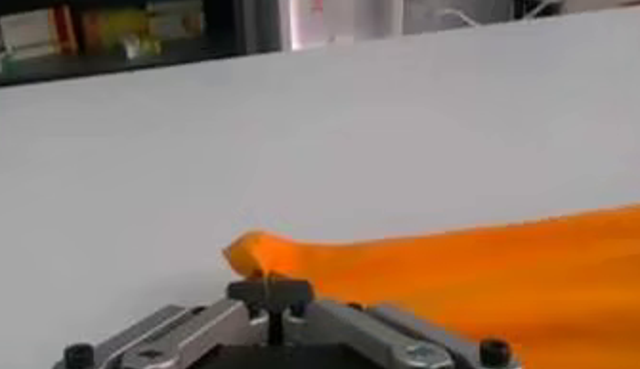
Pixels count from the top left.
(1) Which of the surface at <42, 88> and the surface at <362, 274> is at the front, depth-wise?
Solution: the surface at <362, 274>
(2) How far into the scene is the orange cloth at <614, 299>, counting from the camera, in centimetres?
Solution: about 24.7 cm
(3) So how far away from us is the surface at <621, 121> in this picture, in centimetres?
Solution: about 36.8 cm
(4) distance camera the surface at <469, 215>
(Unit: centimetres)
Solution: about 29.4 cm
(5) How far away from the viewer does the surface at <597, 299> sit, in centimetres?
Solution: about 24.7 cm
